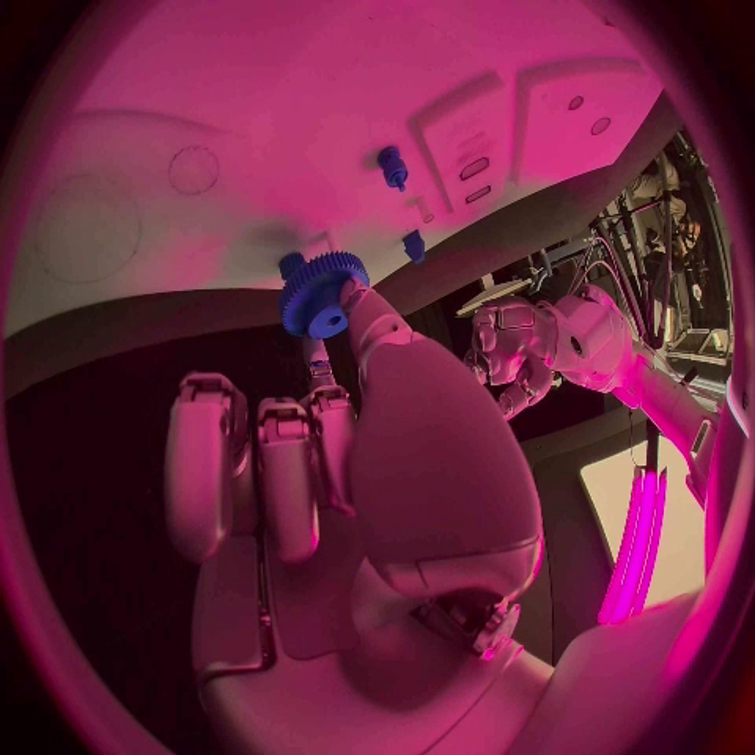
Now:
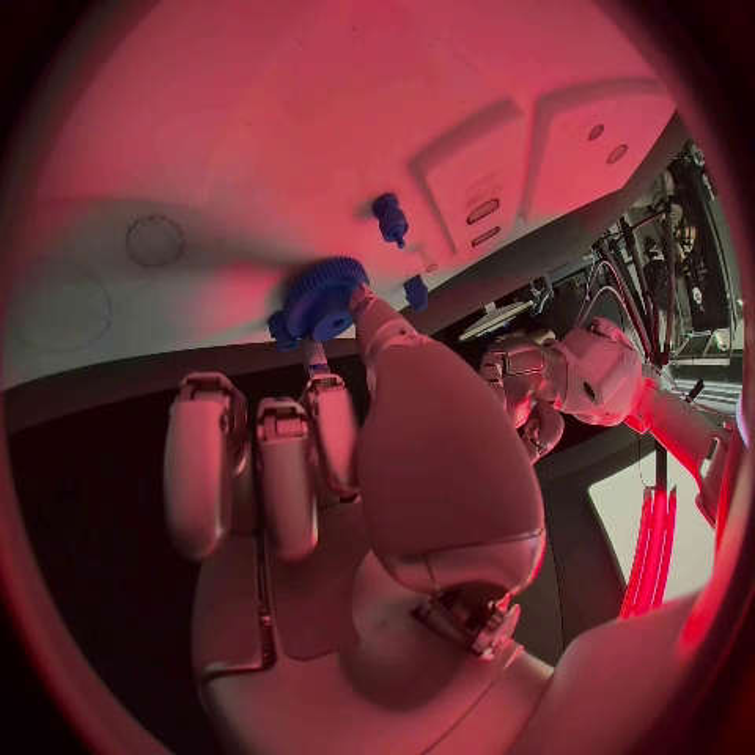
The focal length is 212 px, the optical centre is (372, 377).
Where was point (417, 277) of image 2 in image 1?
[415, 232]
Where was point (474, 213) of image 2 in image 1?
[466, 169]
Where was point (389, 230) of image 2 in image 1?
[392, 175]
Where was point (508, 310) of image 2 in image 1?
[507, 287]
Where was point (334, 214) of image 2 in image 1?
[345, 161]
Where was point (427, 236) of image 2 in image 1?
[424, 190]
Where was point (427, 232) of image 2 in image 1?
[424, 185]
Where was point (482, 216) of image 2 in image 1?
[473, 173]
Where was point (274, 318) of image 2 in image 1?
[285, 260]
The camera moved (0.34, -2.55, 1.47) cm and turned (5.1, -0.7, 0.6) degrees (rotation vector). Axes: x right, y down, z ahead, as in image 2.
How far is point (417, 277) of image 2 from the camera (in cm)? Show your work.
In image 1: (415, 232)
Lens distortion: too large to triangulate
Estimated depth ≈ 18.8 cm
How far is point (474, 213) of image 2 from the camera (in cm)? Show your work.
In image 1: (466, 169)
Lens distortion: too large to triangulate
Estimated depth ≈ 10.9 cm
